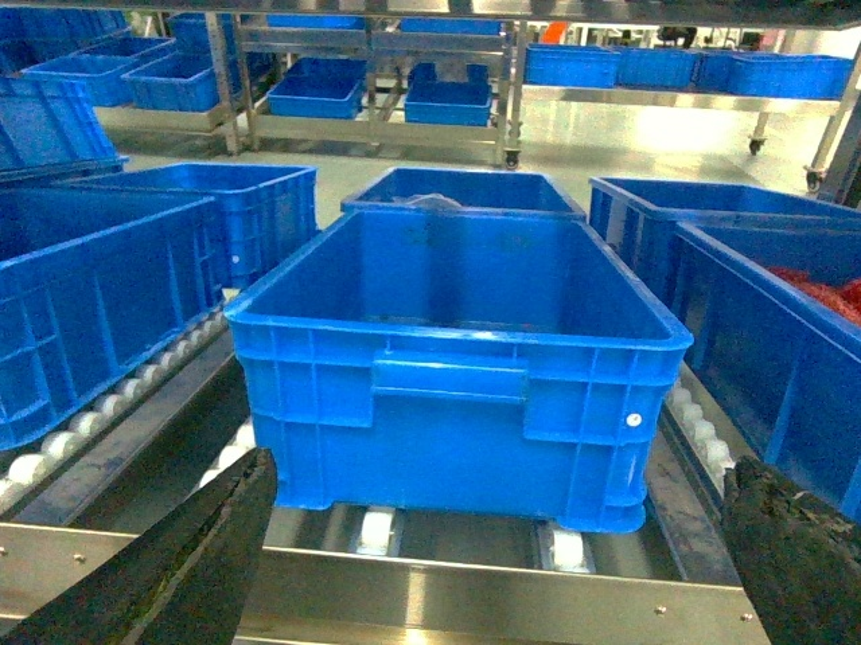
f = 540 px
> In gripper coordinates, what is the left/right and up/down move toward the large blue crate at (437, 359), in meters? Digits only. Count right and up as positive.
(-0.014, -0.121)
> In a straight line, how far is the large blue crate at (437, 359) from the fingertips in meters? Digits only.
0.251
